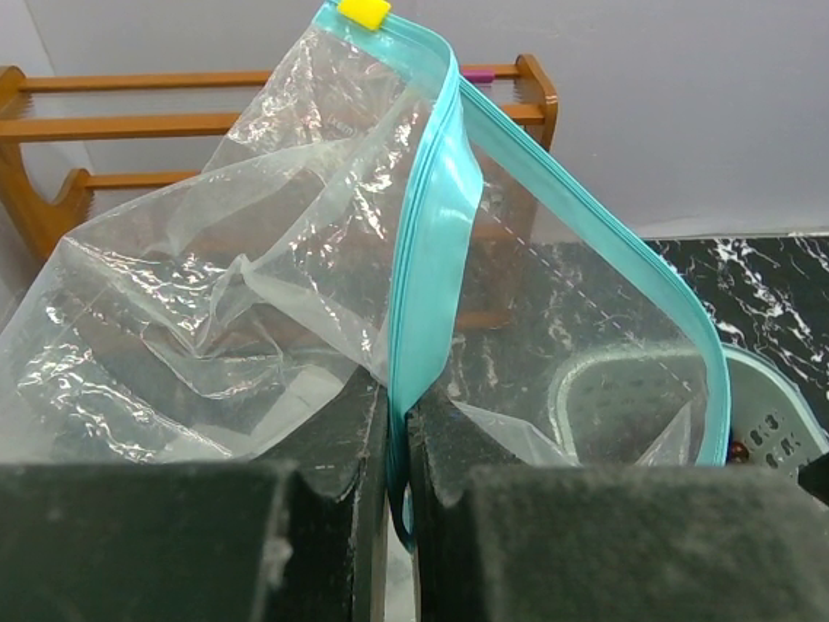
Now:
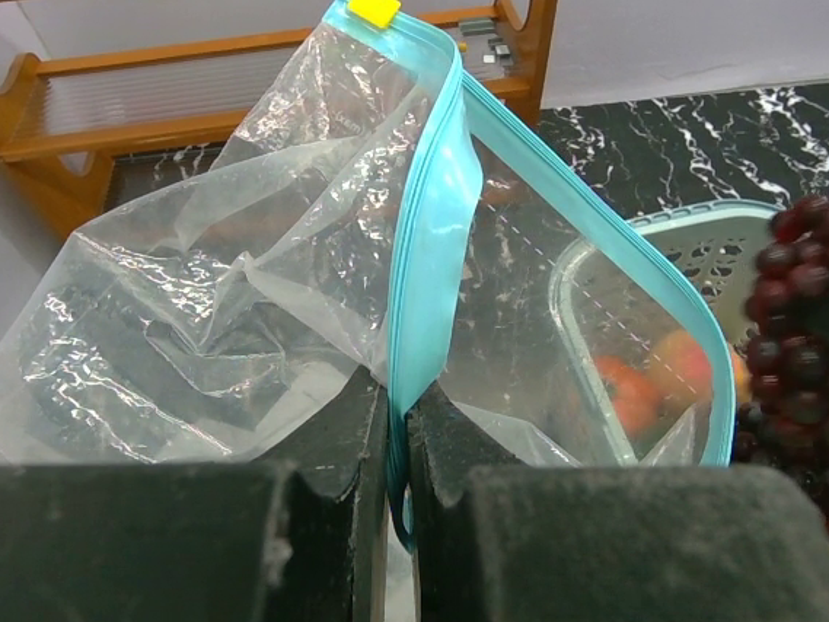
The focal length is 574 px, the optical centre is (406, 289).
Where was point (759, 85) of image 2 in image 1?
[717, 235]
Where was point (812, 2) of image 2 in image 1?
[757, 171]
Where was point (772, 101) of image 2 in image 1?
[728, 250]
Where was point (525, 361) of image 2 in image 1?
hidden
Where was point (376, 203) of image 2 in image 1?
hidden
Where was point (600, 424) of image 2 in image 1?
hidden
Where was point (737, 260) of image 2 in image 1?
hidden
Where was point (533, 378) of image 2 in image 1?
hidden
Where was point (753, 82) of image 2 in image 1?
[712, 232]
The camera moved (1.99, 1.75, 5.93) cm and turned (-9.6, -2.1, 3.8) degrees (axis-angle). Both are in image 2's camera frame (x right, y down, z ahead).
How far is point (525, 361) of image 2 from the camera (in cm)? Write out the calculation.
In image 1: hidden, so can't triangulate
Depth ~ 20.0 cm
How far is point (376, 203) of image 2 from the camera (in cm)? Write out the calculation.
In image 1: hidden, so can't triangulate
Depth ~ 15.3 cm
